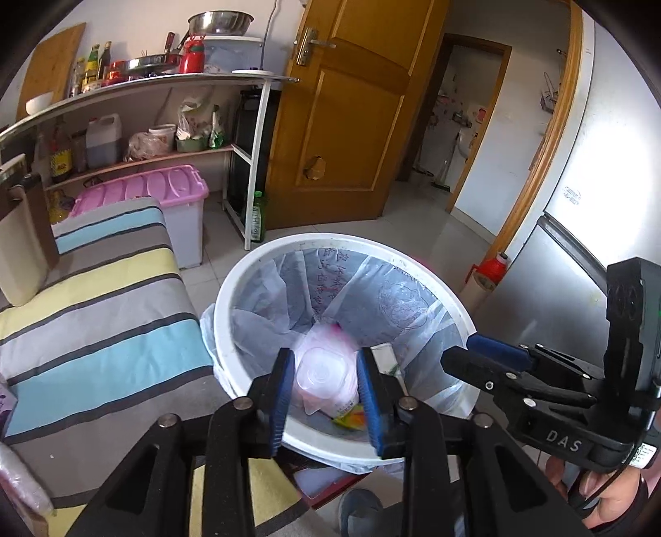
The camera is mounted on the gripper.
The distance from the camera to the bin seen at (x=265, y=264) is 24.8 cm.
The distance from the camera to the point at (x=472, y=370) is 12.8 cm.
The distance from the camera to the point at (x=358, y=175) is 127.9 cm.
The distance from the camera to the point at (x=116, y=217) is 23.8 cm.
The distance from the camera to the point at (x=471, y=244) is 185.9 cm.
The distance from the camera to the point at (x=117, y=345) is 13.5 cm.
